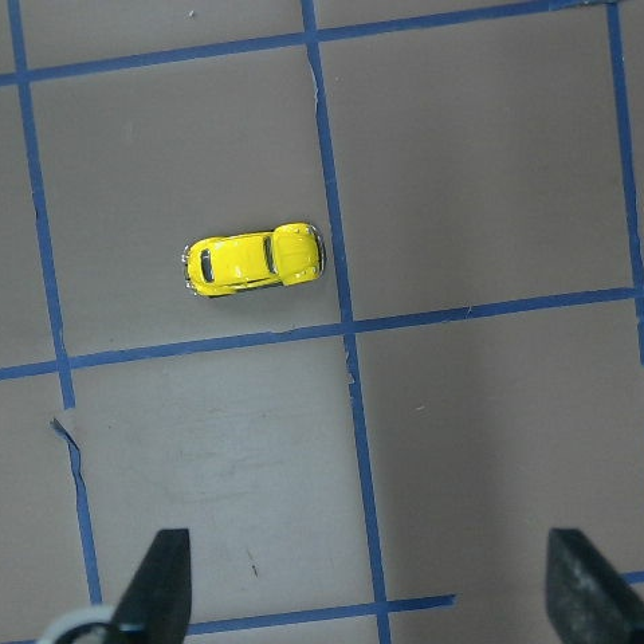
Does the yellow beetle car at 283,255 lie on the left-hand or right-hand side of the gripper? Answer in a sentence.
To bring the tool in line with the yellow beetle car at 283,255, nudge it left.
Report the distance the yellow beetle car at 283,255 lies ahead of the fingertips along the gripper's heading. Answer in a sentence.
Projected onto the approach axis, the distance from the fingertips to the yellow beetle car at 283,255 comes to 0.334 metres.
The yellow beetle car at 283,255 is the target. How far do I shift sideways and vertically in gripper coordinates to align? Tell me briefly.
Go 0.040 metres left and 0.074 metres up.
